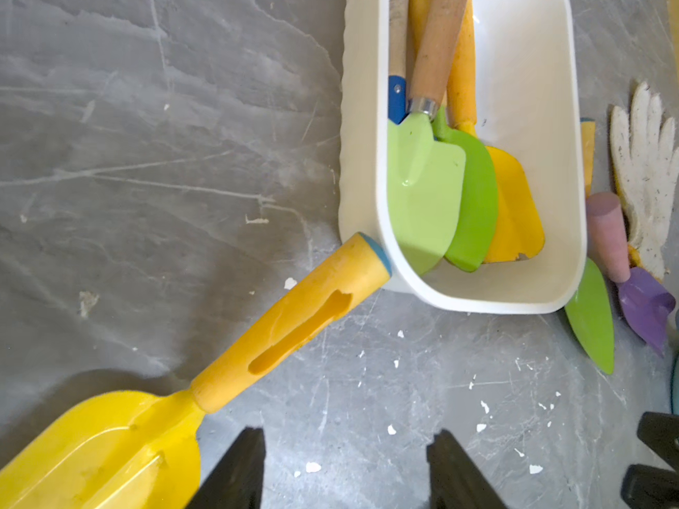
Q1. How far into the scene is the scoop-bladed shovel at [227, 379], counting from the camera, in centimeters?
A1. 15

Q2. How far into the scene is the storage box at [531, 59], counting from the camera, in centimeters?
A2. 26

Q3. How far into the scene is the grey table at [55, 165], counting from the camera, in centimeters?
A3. 15

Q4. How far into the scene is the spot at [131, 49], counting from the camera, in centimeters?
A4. 17

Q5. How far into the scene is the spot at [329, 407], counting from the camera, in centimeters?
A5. 20

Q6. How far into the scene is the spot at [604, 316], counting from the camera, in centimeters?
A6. 33

